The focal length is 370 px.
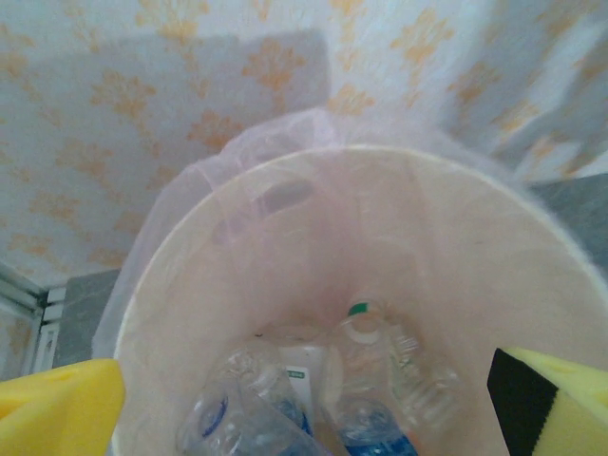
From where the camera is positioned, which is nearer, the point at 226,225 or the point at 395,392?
the point at 226,225

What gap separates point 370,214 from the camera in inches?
12.06

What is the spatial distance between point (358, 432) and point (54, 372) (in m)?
0.289

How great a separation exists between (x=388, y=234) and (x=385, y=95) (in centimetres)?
16.7

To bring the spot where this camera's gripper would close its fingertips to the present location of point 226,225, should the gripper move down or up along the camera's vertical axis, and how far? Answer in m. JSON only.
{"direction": "up", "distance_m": 0.037}

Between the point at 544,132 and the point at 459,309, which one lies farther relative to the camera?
the point at 544,132

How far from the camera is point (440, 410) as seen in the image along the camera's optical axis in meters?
0.322

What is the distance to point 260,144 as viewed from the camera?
0.817ft

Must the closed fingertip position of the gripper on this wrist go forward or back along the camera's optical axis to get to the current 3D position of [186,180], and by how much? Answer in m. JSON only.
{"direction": "forward", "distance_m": 0.138}

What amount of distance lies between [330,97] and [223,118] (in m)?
0.112

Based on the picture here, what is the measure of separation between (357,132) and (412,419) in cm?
24.7

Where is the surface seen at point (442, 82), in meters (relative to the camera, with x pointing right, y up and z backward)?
(0.152, 0.157, -0.396)

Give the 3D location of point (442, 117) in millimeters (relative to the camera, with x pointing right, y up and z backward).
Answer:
(168, 131, -438)

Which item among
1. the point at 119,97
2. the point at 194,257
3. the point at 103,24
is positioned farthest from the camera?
the point at 119,97

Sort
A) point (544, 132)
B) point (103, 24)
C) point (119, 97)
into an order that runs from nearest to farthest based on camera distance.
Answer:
1. point (103, 24)
2. point (119, 97)
3. point (544, 132)

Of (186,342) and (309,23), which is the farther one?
(309,23)

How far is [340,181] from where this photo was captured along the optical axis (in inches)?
11.01

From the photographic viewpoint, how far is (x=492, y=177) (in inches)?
9.24

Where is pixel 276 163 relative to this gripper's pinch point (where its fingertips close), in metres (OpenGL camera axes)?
(-0.017, 0.080, -0.165)

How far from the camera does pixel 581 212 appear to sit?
557 millimetres

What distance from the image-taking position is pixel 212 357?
0.308 meters

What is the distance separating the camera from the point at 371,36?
340mm

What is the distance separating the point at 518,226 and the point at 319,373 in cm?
22.8

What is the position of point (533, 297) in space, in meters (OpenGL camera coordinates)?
(0.150, -0.044, -0.238)

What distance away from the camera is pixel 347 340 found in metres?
0.403

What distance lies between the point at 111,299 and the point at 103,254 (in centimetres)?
38.6

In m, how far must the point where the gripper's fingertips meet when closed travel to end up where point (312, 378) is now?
0.288
